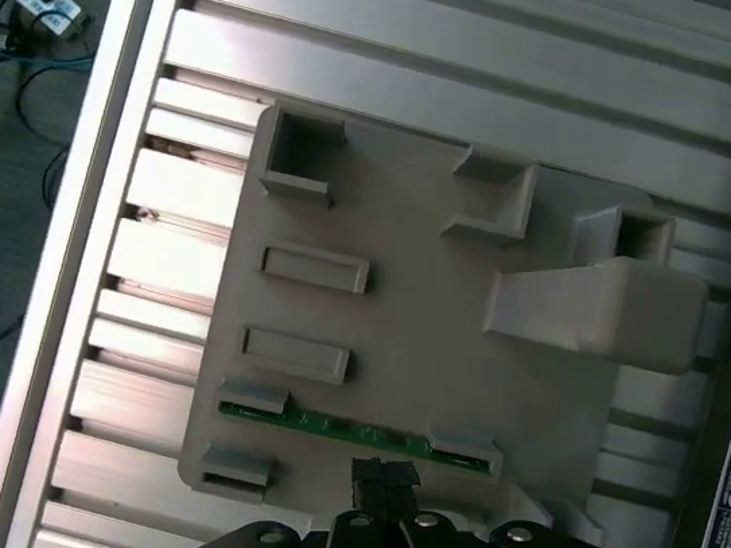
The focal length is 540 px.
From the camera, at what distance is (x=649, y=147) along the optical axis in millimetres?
295

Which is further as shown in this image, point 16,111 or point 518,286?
point 16,111

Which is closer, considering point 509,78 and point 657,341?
point 657,341

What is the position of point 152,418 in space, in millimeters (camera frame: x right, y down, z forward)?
(-115, 78, 283)

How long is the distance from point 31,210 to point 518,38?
3.690 ft

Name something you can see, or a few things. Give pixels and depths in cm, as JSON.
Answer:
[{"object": "gray fixture plate", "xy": [432, 339], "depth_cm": 28.2}]

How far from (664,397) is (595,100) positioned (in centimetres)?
16.7

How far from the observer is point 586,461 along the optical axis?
0.935 feet

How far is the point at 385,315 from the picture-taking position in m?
0.28

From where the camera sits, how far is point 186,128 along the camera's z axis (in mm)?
287

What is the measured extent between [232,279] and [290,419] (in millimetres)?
78

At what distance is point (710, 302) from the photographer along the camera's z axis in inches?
11.63

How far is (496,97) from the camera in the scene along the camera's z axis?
29.2cm

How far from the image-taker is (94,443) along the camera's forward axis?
0.28 meters

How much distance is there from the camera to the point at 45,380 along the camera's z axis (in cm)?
28.2

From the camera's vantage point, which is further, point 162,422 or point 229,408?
point 162,422

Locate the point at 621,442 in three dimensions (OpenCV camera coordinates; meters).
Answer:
(0.139, 0.092, 0.292)

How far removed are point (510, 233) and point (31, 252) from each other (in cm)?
114.7
